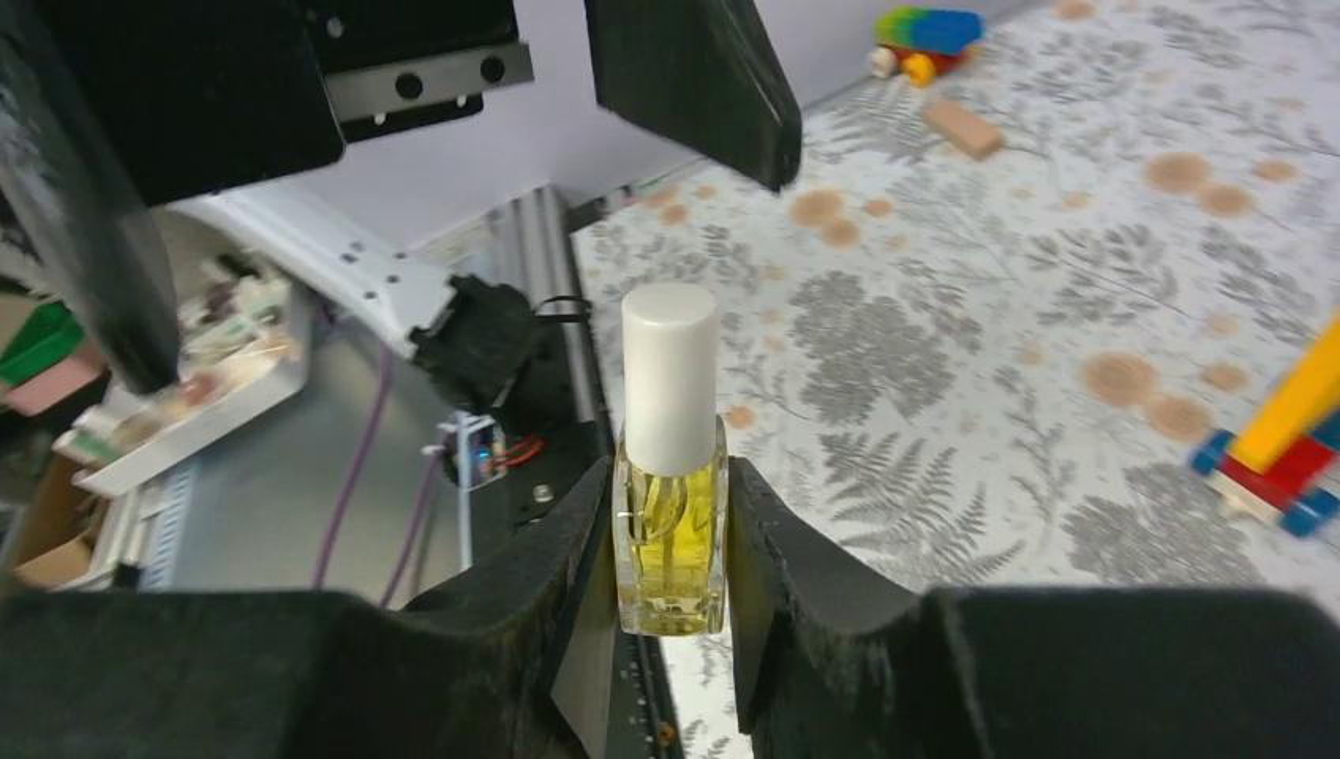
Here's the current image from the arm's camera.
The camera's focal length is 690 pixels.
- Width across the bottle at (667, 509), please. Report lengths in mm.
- 19 mm.
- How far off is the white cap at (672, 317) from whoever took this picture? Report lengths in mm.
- 103 mm.
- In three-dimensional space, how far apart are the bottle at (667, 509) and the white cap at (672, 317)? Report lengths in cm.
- 3.4 cm.
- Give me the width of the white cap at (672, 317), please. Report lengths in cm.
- 1.4 cm.
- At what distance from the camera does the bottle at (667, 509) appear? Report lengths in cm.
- 11.6 cm.
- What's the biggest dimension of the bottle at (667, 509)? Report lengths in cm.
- 6.3 cm.
